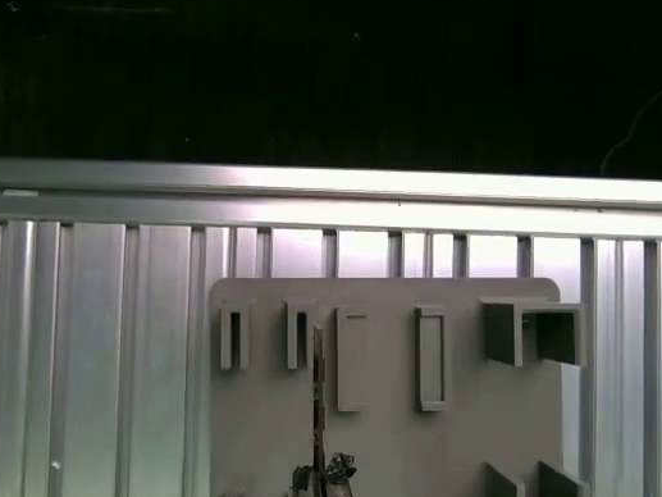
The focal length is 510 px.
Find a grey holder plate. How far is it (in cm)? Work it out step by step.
Pixel: (443, 388)
Edges: (211, 415), (561, 415)
Size in the image = 561 - 211 = 350 px
Actual size ~ 20.6 cm
Distance = focal length * actual size / size in the image = 510 * 20.6 / 350 = 30.0 cm
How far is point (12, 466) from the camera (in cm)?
29.7
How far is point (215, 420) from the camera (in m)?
0.296
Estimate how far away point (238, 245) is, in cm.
30.4
